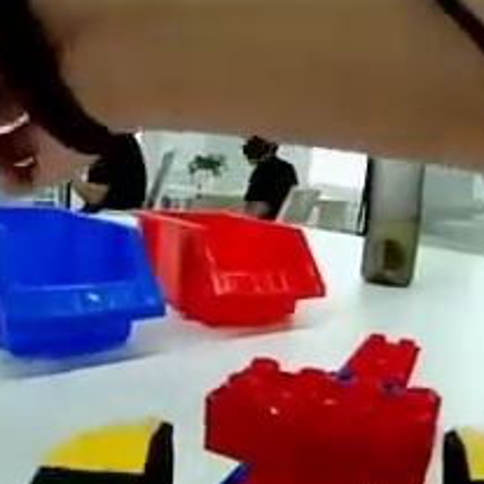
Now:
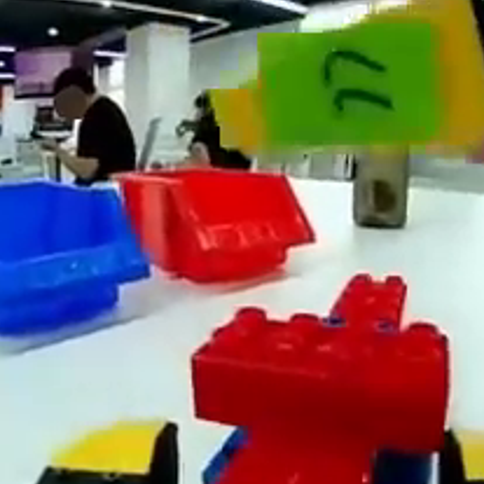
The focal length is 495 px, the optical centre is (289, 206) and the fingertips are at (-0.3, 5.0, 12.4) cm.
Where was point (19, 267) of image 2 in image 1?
[40, 293]
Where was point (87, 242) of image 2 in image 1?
[107, 275]
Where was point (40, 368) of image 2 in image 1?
[54, 394]
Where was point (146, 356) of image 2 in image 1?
[156, 393]
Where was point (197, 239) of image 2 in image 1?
[211, 283]
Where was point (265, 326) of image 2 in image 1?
[276, 376]
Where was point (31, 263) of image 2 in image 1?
[51, 290]
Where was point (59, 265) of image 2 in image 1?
[78, 295]
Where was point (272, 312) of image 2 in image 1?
[284, 364]
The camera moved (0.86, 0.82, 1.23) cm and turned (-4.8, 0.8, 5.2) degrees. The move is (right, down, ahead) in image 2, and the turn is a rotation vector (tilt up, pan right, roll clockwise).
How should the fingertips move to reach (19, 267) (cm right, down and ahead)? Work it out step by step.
In image 1: (40, 293)
Lens distortion: too large to triangulate
Depth by eye ≈ 24.9 cm
Right of the camera ≈ -15.3 cm
Down from the camera ≈ 3.4 cm
From the fingertips = (right, down, depth) - fingertips = (-15.3, 3.4, 24.9) - (-0.3, 5.0, 12.4) = (-15.0, -1.6, 12.5) cm
Between the fingers? no
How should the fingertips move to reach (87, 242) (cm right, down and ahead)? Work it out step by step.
In image 1: (107, 275)
Lens distortion: too large to triangulate
Depth by eye ≈ 34.6 cm
Right of the camera ≈ -15.0 cm
Down from the camera ≈ 2.6 cm
From the fingertips = (right, down, depth) - fingertips = (-15.0, 2.6, 34.6) - (-0.3, 5.0, 12.4) = (-14.7, -2.4, 22.2) cm
Between the fingers? no
